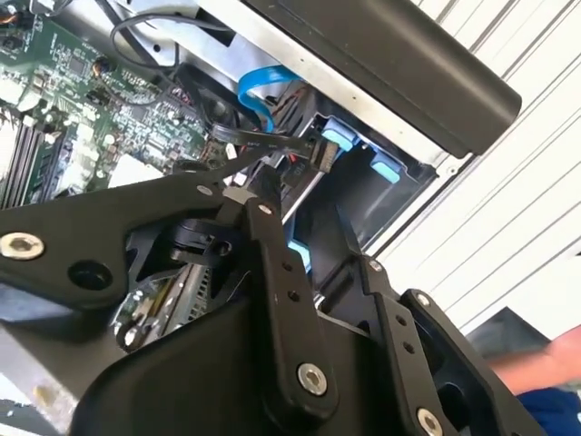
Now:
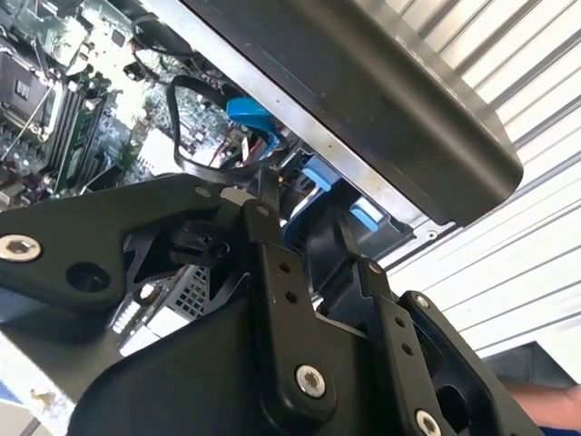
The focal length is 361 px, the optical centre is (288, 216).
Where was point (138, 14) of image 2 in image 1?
[97, 39]
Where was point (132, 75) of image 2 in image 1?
[96, 100]
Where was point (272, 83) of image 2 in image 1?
[296, 42]
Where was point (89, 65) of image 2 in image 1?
[42, 100]
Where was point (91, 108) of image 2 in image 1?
[51, 142]
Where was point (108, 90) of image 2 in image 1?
[66, 123]
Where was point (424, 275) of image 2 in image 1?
[409, 258]
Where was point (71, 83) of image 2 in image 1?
[26, 117]
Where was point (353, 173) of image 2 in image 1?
[376, 121]
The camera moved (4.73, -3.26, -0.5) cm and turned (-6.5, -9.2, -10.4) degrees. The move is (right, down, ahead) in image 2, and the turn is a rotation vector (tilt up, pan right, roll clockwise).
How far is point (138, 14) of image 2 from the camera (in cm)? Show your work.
Same point in image 1: (97, 39)
Lens distortion: small
Without the rotation = (97, 39) rotated by (6.5, 9.2, 10.4) degrees = (193, -29)
Parallax in x = 193 - 138 = 55 px
Pixels from centre = 193 - 288 = -95 px
Depth = (focal length · move right - pixels from centre · move ahead) / parallax = (361 · 4.73 - (-95) · (-0.5)) / 55 = (1707.53 - 47.5) / 55 = 1660.03 / 55 = 30.2 cm
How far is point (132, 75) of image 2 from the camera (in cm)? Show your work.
Same point in image 1: (96, 100)
Lens distortion: small
Without the rotation = (96, 100) rotated by (6.5, 9.2, 10.4) degrees = (184, 35)
Parallax in x = 184 - 132 = 52 px
Pixels from centre = 184 - 288 = -104 px
Depth = (focal length · move right - pixels from centre · move ahead) / parallax = (361 · 4.73 - (-104) · (-0.5)) / 52 = (1707.53 - 52) / 52 = 1655.53 / 52 = 31.8 cm
